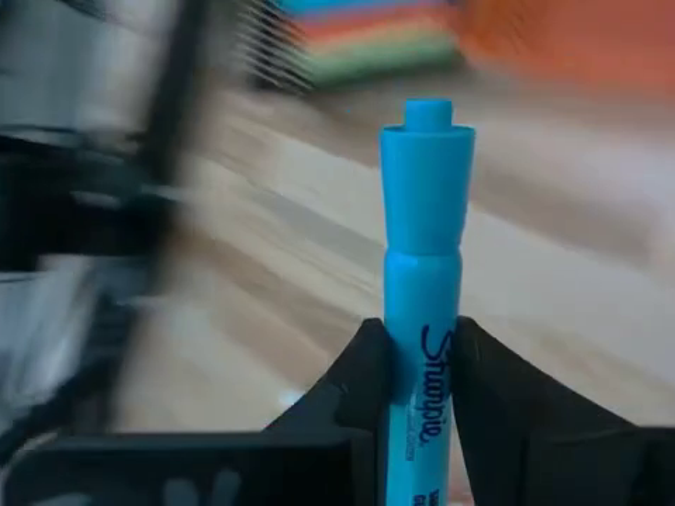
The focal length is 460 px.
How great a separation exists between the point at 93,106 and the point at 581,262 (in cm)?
51.5

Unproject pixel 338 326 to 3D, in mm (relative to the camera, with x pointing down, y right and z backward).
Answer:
(51, 1, -320)

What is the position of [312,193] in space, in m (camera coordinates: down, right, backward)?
(-0.044, -0.017, -0.338)

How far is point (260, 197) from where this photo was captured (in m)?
0.37

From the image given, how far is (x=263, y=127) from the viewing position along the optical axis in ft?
1.21

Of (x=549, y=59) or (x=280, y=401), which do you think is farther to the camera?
(x=280, y=401)

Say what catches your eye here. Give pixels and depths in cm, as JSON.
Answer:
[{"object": "light-blue capped plastic marker", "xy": [425, 281], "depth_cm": 8.4}]

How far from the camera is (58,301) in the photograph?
50.4cm

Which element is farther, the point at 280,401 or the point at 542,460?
the point at 280,401

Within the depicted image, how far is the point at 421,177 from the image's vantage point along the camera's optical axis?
0.08 meters

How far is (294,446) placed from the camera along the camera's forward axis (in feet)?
0.12

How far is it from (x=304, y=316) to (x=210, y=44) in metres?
0.26

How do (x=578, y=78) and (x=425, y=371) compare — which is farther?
(x=578, y=78)

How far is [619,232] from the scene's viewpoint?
22.1cm

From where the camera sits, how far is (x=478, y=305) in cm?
26.2

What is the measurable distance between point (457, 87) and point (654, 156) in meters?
0.12

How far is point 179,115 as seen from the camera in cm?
42.0

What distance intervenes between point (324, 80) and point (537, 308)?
20.5cm
